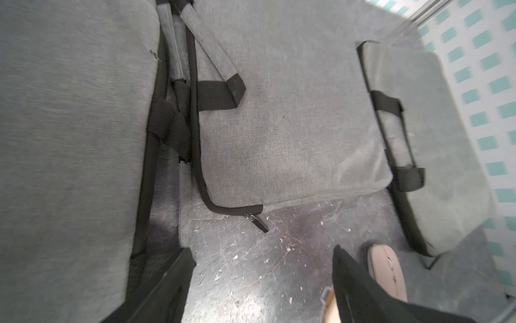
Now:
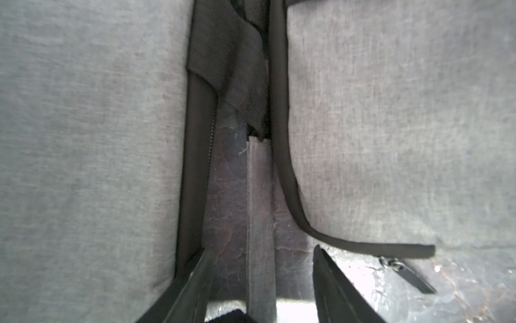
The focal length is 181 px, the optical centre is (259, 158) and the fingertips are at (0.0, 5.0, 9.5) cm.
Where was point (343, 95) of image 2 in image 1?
[222, 147]
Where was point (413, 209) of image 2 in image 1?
[251, 189]
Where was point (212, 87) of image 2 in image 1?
[159, 137]
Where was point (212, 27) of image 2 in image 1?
[160, 113]
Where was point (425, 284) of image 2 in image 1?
[263, 226]
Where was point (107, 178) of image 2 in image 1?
[93, 183]
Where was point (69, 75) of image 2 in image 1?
[72, 129]
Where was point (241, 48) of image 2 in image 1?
[174, 121]
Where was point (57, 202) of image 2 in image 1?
[56, 198]
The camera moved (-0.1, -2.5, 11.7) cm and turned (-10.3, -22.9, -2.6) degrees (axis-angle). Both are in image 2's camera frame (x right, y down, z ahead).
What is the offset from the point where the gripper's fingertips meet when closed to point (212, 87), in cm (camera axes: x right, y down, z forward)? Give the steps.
In image 1: (159, 137)
Lens distortion: small
Without the rotation = (159, 137) rotated by (10.3, 22.9, 2.6) degrees = (240, 105)
Shift in x = 240 - 212 = 28 px
Pixels from centre = 240 - 259 = -19 px
Depth = (focal length * move right - pixels from centre * move ahead) / shift = (181 * (-0.1) - (-19) * 11.7) / 28 = (-18.1 - (-222.3)) / 28 = 204.2 / 28 = 7.3 cm
Right of the camera ≈ -1.9 cm
Down from the camera ≈ -2.7 cm
Offset = (right, down, depth) - fingertips = (-1.9, -2.7, 7.3) - (0.0, 5.0, 9.5) = (-1.9, -7.7, -2.2) cm
Between the fingers? no
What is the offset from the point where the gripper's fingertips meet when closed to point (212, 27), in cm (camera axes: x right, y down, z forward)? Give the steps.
In image 1: (160, 113)
Lens distortion: small
Without the rotation = (160, 113) rotated by (10.3, 22.9, 2.6) degrees = (240, 81)
Shift in y = 81 - 27 = 54 px
Pixels from centre = 81 - 158 = -77 px
Depth = (focal length * move down - pixels from centre * move ahead) / shift = (181 * (-2.5) - (-77) * 11.7) / 54 = (-452.5 - (-900.9)) / 54 = 448.4 / 54 = 8.3 cm
Right of the camera ≈ -2.2 cm
Down from the camera ≈ -5.7 cm
Offset = (right, down, depth) - fingertips = (-2.2, -5.7, 8.3) - (0.0, 5.0, 9.5) = (-2.2, -10.7, -1.2) cm
Between the fingers? no
